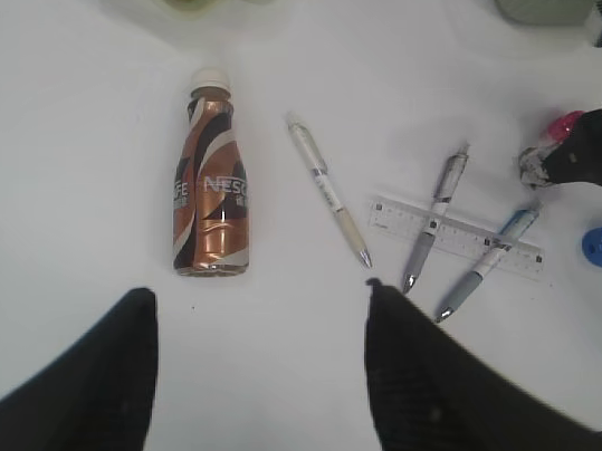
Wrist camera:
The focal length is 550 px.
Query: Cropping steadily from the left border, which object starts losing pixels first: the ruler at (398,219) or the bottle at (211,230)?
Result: the bottle
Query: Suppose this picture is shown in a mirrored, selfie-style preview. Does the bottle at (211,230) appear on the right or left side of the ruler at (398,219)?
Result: right
